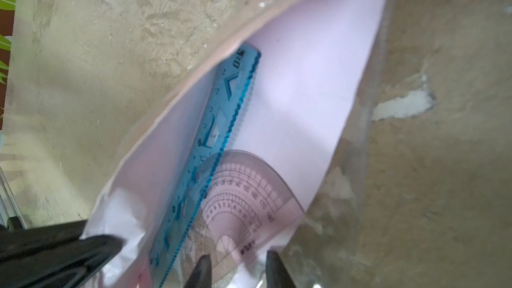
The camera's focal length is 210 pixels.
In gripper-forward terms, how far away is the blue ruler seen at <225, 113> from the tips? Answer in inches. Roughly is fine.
approx. 2 in
